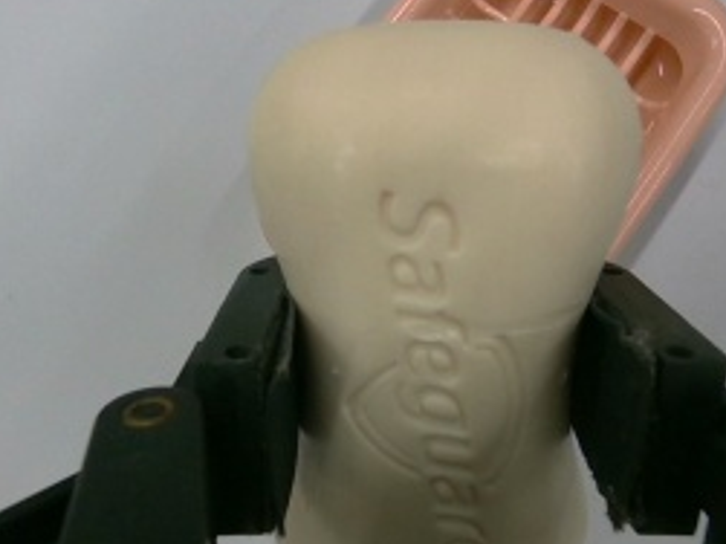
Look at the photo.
Please determine whether point (400, 516) is closer to the camera than point (689, 261). (yes/no)
yes
Distance of the slotted dish near (649, 41) from the lens in cm? Reply in plain English.
The camera sees the slotted dish near (649, 41) at a depth of 17 cm.
Depth reading at point (686, 476) in cm? Reply in plain English.
The range from the camera to point (686, 476) is 7 cm.
Depth to point (319, 412), please. Use cm. Reply in plain English.
The distance between the lens and point (319, 412) is 9 cm.
Checking: how far is point (82, 394) from my camera right now in cm? Reply in plain English.
The range from the camera to point (82, 394) is 20 cm.
Distance of point (562, 238) from the lens in cm? Reply in plain English.
The distance between the lens and point (562, 238) is 7 cm.
how far between point (319, 412) and point (82, 394)
Use cm. Reply in plain English.
Point (319, 412) and point (82, 394) sit about 14 cm from each other.
Are the camera and point (325, 542) separated by more than 5.4 cm? (yes/no)
yes
